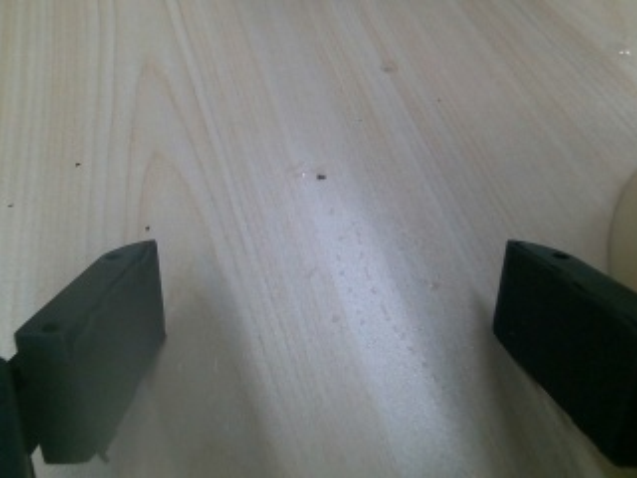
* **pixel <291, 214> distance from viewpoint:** 12 cm
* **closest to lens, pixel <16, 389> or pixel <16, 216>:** pixel <16, 389>
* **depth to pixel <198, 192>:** 12 cm
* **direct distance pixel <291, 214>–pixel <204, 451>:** 6 cm
